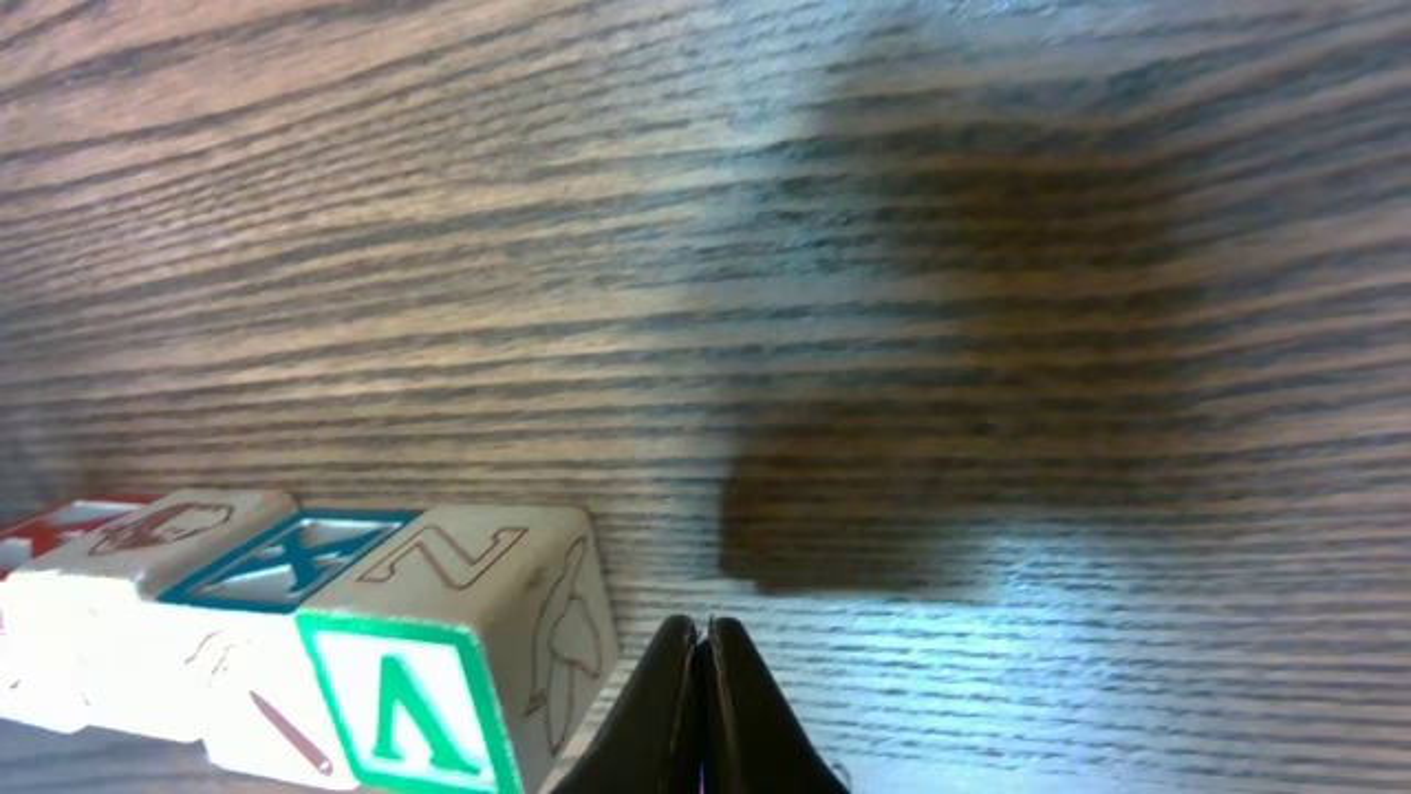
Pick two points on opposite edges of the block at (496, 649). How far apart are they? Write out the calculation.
True size ≈ 4.4 cm
Edges: (307, 649), (616, 649)
Size in the image = 616 - 307 = 309 px
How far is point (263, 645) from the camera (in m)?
0.098
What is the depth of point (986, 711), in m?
0.101
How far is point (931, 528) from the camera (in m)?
0.094
